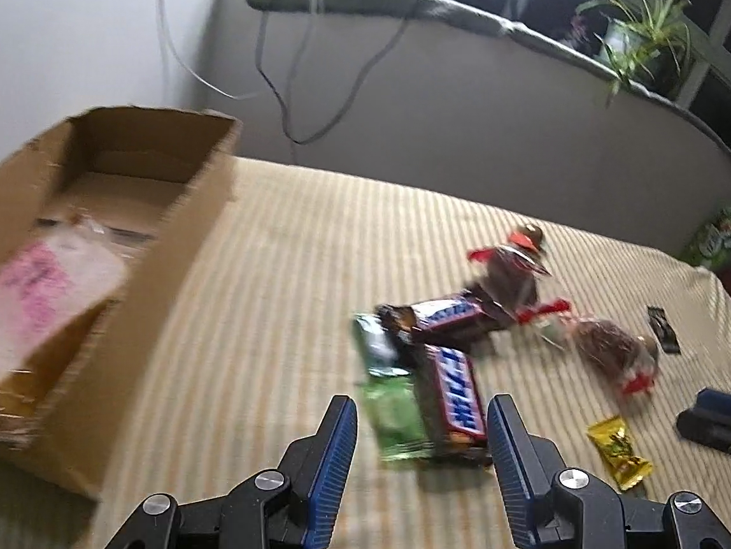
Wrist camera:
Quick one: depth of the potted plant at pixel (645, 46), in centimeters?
51.3
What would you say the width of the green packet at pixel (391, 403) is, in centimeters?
2.4
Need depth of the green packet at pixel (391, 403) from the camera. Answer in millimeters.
192
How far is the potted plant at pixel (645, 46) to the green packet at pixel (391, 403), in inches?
29.2
